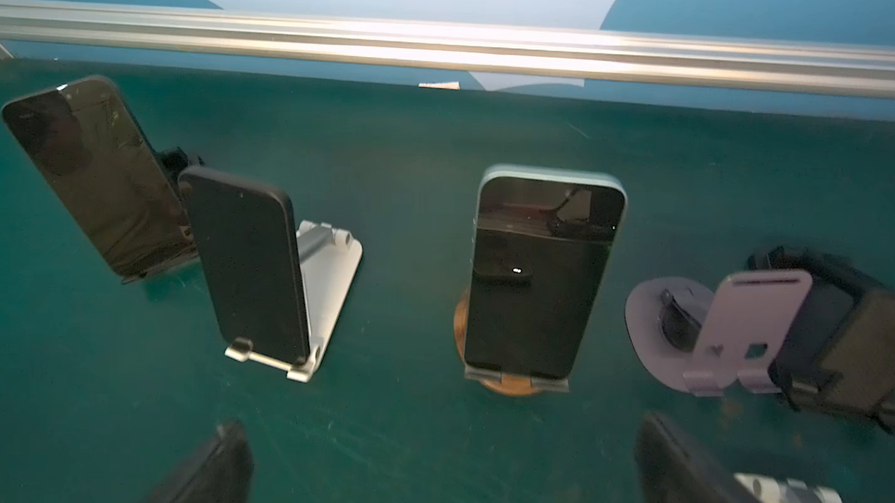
Operator: Does the TCP fall short of the teal-edged phone at (542, 275) after 73 millimetres along its heading? True or false?
Robot: true
Operator: Where does the empty black stand at (873, 345) sit, left or right, with respect to the gripper?
Robot: right
Operator: How far ahead of the fingertips is the white stand at (331, 275), measured along the gripper's pointing direction? Use mm. No need to be exact.
Robot: 230 millimetres
Operator: How far away along the pointing direction is the empty black stand at (873, 345) from the gripper fingertips? Use mm. No need to be exact.
Robot: 125 millimetres
Operator: How far ahead of the fingertips is the black phone at (96, 177), measured along the gripper's pointing direction? Use mm. No need to be exact.
Robot: 231 millimetres
Operator: how far forward must the claw go to be level with the empty purple stand at (742, 336)
Use mm. No need to be exact.
Robot: 137 millimetres
